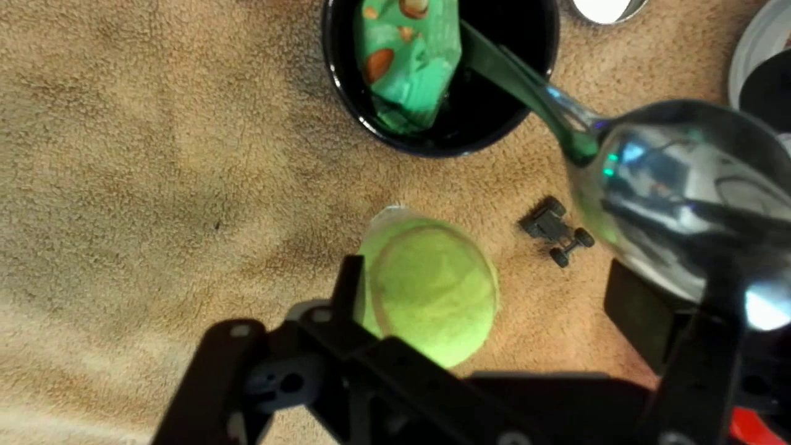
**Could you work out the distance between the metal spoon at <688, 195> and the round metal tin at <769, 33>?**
Straight line: 20.9 cm.

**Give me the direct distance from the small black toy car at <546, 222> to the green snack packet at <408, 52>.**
Somewhere around 14.5 cm.

